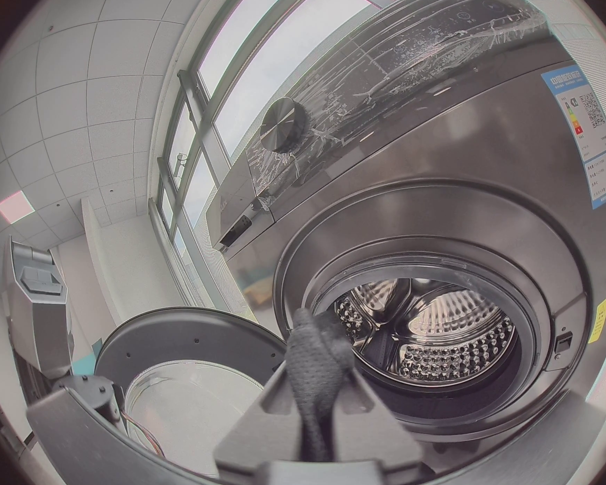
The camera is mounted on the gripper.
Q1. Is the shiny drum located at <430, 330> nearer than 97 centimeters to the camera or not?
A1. Yes

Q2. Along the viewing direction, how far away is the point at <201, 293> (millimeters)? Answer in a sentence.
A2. Seen from the camera, the point at <201, 293> lies at a depth of 2913 millimeters.

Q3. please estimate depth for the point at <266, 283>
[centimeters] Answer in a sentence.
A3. The point at <266, 283> has a depth from the camera of 30.5 centimeters.

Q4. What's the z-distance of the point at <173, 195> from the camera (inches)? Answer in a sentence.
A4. The point at <173, 195> has a depth from the camera of 93.2 inches.

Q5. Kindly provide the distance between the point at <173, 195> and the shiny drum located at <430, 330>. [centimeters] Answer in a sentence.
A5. Measured in 3D, the distance from the point at <173, 195> to the shiny drum located at <430, 330> is 318.9 centimeters.

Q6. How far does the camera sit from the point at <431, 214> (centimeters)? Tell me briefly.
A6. The point at <431, 214> is at a depth of 12.9 centimeters.

